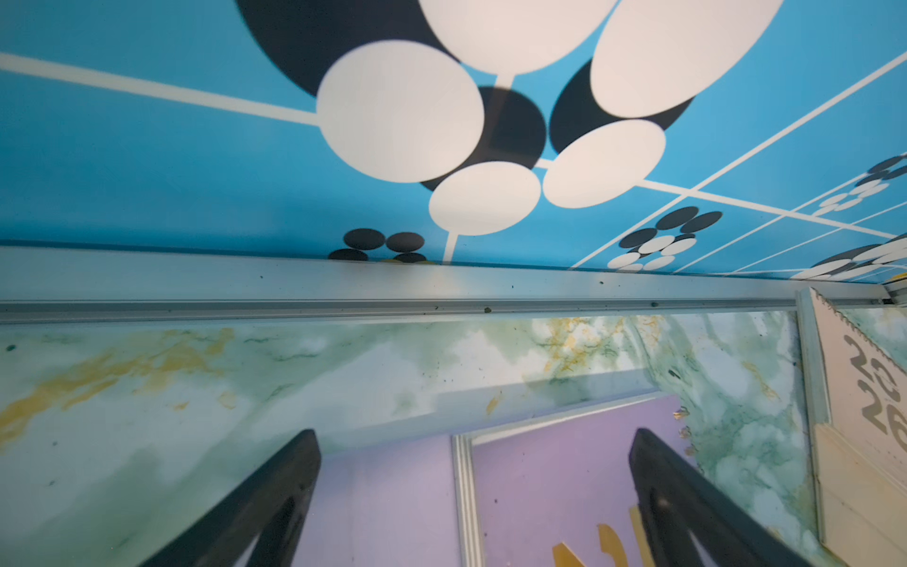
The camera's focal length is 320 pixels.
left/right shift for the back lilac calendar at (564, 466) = right by 4.8 centimeters
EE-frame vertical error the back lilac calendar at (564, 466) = down by 6.7 centimeters
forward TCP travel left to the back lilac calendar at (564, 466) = 3.7 centimeters
